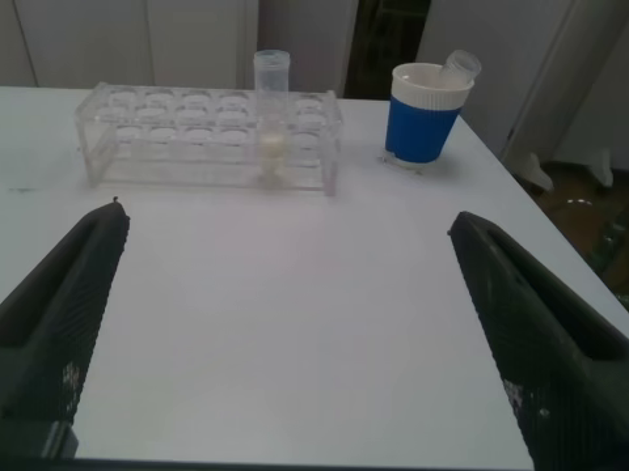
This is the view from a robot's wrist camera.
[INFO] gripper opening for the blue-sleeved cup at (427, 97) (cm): 7
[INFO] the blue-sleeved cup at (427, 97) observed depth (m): 0.40
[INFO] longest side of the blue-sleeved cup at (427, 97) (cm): 10
